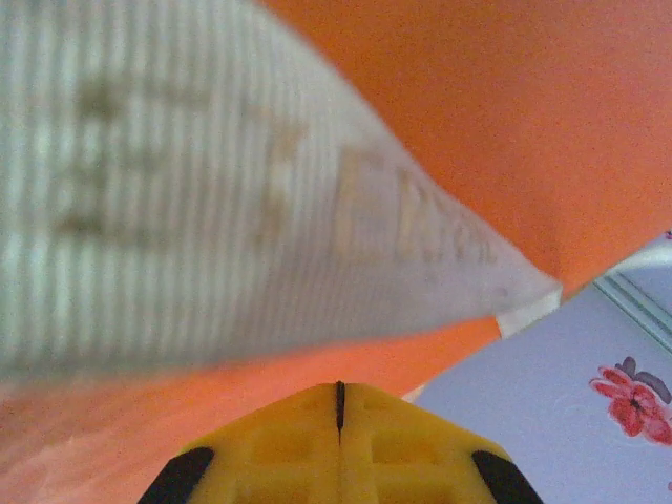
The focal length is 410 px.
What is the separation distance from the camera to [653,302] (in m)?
0.57

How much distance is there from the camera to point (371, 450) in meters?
0.07

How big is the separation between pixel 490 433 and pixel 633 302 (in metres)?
0.28

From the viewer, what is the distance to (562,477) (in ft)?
1.85

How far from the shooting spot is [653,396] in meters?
0.56

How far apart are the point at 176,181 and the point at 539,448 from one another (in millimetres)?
678

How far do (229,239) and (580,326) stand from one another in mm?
683

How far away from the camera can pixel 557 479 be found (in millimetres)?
565

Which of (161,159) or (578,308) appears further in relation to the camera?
(578,308)

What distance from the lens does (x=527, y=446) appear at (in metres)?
0.58

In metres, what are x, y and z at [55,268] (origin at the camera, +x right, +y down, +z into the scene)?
(-0.033, 0.002, 0.047)

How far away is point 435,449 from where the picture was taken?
0.215 feet

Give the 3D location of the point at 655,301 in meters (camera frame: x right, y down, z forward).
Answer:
(0.446, 0.070, 0.570)

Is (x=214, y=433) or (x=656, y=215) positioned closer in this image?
(x=214, y=433)

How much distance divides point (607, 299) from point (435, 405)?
0.30 meters

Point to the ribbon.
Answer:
[211,210]

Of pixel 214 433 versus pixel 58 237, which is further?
pixel 214 433

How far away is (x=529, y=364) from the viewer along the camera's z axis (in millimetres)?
615
